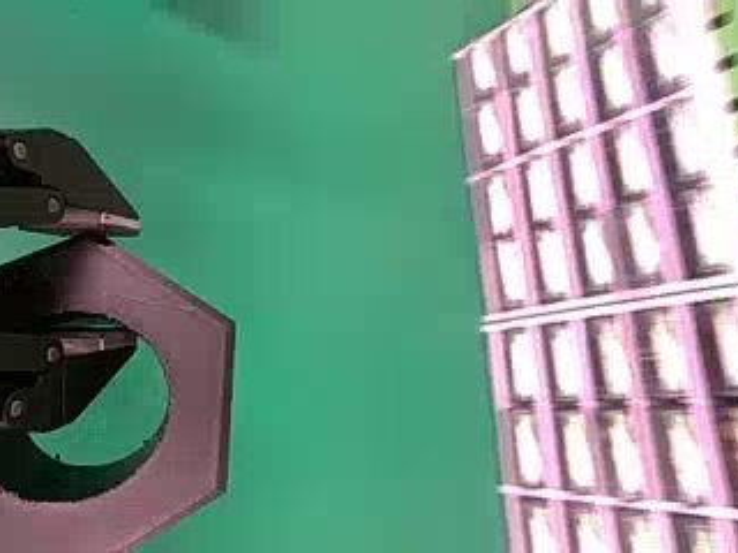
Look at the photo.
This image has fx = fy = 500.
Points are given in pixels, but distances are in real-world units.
point (658, 157) ↔ point (697, 61) distance:
0.107 m
farthest of point (702, 31) and point (658, 157):
Point (702, 31)
nearest pick (point (148, 390), point (480, 404)):
Point (148, 390)
point-to-point distance point (450, 125)–point (148, 390):
0.434 m
farther object (point (697, 61) | point (450, 125)):
Point (450, 125)
distance between point (254, 466) and point (702, 31):
0.581 m
point (254, 466) depth estimate:
0.313 m
